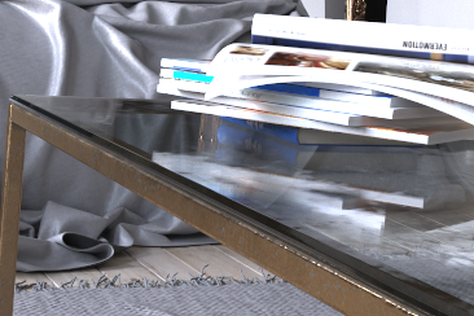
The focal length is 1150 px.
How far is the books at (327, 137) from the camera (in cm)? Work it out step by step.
Edge pixels: (222, 119), (410, 143)
Actual size ≈ 23.0 cm
Size in pixels = sqrt((410 - 222)^2 + (143 - 119)^2) = 190 px
Depth = focal length * actual size / size in pixels = 1150 * 23.0 / 190 = 139.2 cm
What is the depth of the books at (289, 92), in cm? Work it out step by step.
Edge pixels: (160, 78), (419, 108)
Actual size ≈ 31.2 cm
Size in pixels = sqrt((419 - 160)^2 + (108 - 78)^2) = 261 px
Depth = focal length * actual size / size in pixels = 1150 * 31.2 / 261 = 137.5 cm
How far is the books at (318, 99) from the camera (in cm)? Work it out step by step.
Edge pixels: (226, 94), (439, 116)
Actual size ≈ 25.3 cm
Size in pixels = sqrt((439 - 226)^2 + (116 - 94)^2) = 214 px
Depth = focal length * actual size / size in pixels = 1150 * 25.3 / 214 = 136.0 cm
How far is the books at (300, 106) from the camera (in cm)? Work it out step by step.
Edge pixels: (175, 96), (459, 119)
Actual size ≈ 33.9 cm
Size in pixels = sqrt((459 - 175)^2 + (119 - 96)^2) = 285 px
Depth = focal length * actual size / size in pixels = 1150 * 33.9 / 285 = 136.8 cm
